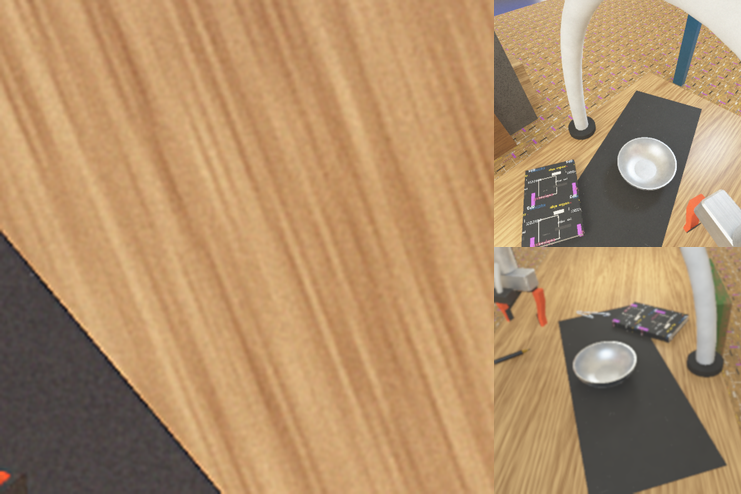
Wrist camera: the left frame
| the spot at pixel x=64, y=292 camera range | 21.5cm. |
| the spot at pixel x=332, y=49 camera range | 19.4cm. |
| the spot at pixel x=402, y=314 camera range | 19.8cm. |
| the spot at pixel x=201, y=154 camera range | 20.3cm. |
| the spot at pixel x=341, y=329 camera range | 20.2cm. |
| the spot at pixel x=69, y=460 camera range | 21.9cm. |
